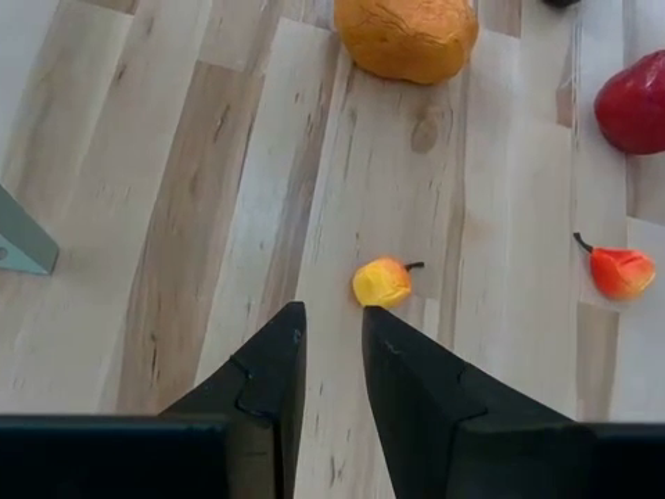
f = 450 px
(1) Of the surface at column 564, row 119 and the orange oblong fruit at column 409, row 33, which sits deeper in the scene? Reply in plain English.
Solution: That's the surface at column 564, row 119.
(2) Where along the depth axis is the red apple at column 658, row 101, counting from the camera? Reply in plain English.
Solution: Close to 301 millimeters.
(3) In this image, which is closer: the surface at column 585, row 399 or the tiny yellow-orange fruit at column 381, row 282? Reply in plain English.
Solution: The tiny yellow-orange fruit at column 381, row 282, by the look of it.
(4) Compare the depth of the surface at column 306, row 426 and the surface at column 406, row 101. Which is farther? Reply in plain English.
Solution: The surface at column 406, row 101 is the farther one.
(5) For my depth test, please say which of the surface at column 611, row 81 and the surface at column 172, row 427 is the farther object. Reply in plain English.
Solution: Looks like the surface at column 611, row 81.
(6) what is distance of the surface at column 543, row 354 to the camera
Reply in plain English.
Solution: 289 millimeters or so.
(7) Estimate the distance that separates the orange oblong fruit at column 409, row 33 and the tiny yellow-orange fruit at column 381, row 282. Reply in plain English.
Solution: Roughly 146 millimeters in a straight line.
